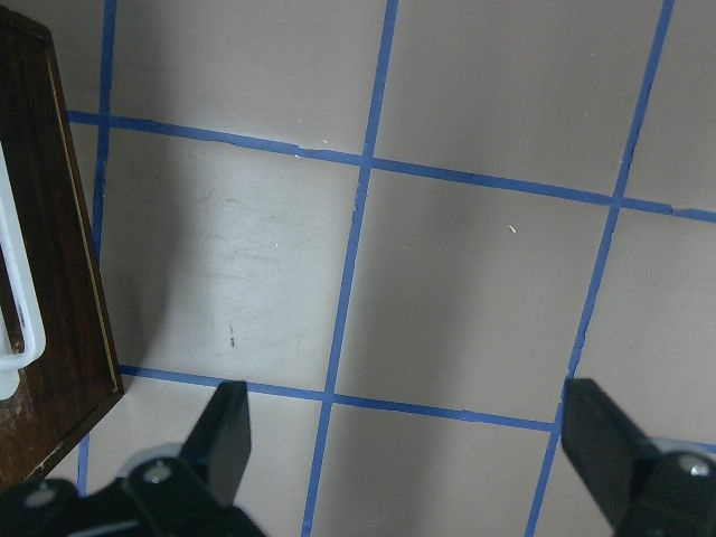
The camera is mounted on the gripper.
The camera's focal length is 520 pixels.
| the handle sideways distance from gripper | Left: 0.229 m |
| the handle camera range | 0.332 m |
